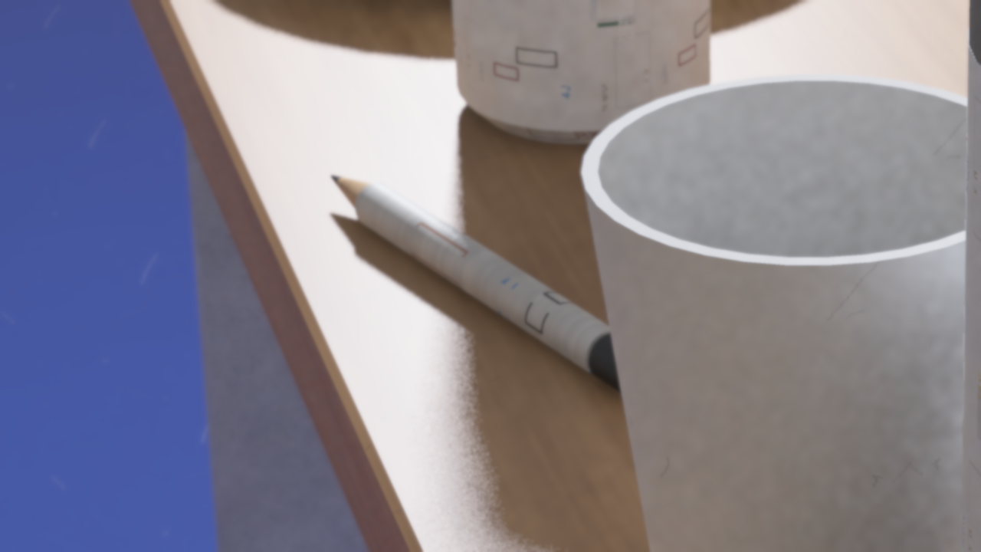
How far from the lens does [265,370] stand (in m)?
2.477

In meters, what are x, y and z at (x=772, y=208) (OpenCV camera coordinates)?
(0.056, -0.013, 0.806)

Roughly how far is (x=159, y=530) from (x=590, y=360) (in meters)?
1.870

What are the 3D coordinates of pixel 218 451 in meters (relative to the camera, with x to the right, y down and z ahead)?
(-0.166, 0.107, 2.492)

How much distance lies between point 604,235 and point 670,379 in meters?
0.029

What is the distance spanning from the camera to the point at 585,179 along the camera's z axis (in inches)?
29.93

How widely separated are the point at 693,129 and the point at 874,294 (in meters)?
0.079

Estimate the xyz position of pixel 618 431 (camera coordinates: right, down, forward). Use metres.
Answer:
(0.027, 0.033, 0.873)

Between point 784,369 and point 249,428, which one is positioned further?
point 249,428

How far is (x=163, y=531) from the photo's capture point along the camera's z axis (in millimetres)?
2736

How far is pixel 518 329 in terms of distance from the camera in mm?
918

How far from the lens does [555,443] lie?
869mm

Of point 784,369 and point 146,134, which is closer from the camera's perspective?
point 784,369

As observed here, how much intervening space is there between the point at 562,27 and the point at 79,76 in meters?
2.486

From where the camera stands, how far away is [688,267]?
733 mm

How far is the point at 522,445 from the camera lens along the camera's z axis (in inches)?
34.20

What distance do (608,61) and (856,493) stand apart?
0.855 ft

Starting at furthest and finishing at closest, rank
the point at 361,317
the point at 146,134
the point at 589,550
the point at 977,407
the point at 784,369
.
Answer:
the point at 146,134 → the point at 361,317 → the point at 589,550 → the point at 784,369 → the point at 977,407

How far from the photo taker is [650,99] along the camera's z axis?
1001mm

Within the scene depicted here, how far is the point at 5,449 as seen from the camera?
284.9 cm

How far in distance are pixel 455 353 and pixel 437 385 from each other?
0.015 meters

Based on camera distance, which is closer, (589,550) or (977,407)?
(977,407)

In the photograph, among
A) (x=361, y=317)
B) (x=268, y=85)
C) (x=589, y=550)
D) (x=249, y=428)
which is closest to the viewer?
(x=589, y=550)
